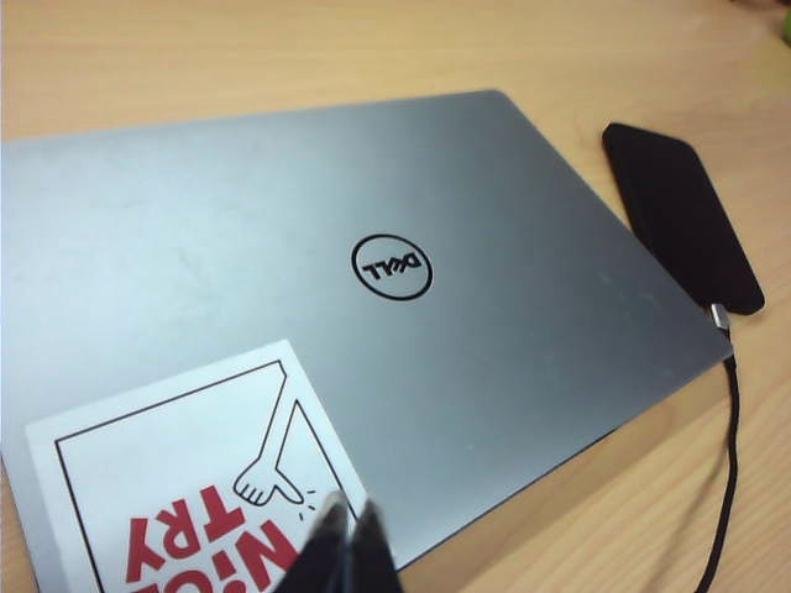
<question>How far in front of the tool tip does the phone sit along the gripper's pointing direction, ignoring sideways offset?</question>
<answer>Approx. 11.7 inches.</answer>
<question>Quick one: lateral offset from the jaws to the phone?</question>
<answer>Right: 7.5 inches.</answer>
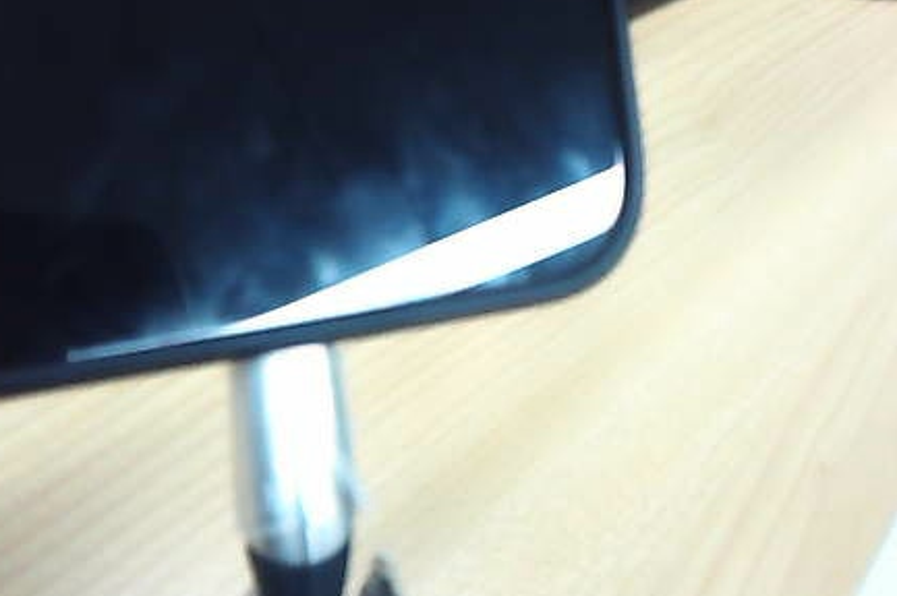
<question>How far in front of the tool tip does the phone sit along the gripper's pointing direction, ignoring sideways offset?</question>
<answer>Approx. 0.4 inches.</answer>
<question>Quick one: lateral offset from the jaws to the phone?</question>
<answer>Left: 0.4 inches.</answer>
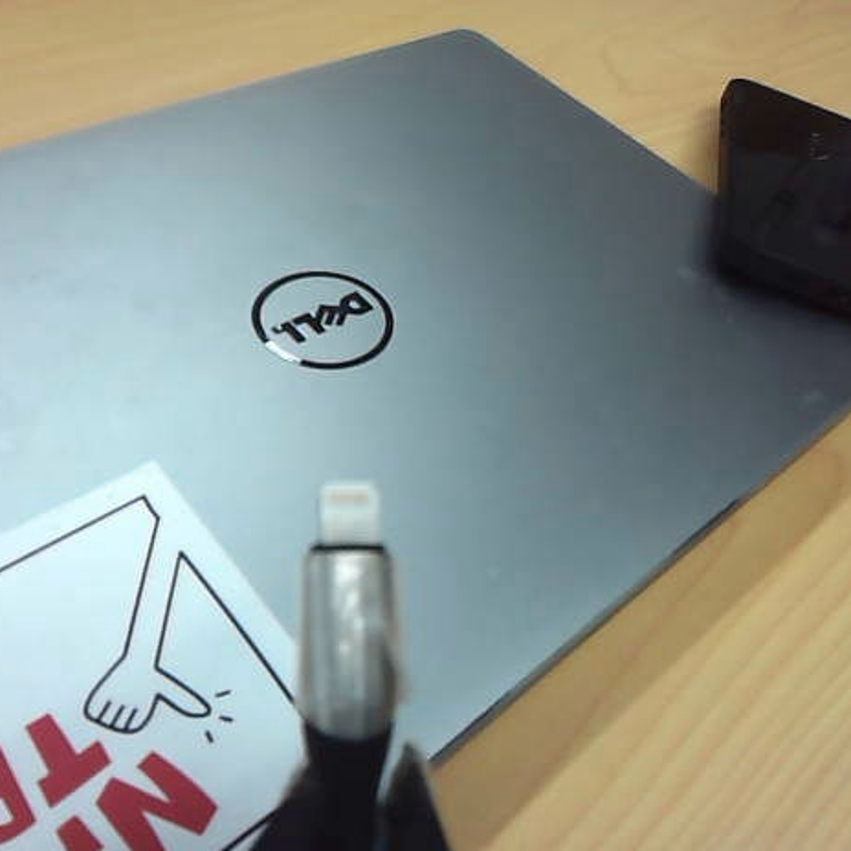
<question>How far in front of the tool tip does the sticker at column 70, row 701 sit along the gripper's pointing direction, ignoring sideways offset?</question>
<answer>Approx. 2.1 inches.</answer>
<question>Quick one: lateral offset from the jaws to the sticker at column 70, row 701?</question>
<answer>Left: 2.5 inches.</answer>
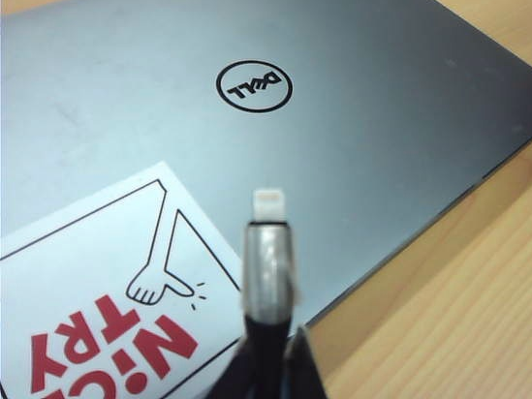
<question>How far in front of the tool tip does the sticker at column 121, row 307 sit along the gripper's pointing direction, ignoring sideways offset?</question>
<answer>Approx. 1.9 inches.</answer>
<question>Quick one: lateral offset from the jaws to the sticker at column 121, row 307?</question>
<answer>Left: 2.4 inches.</answer>
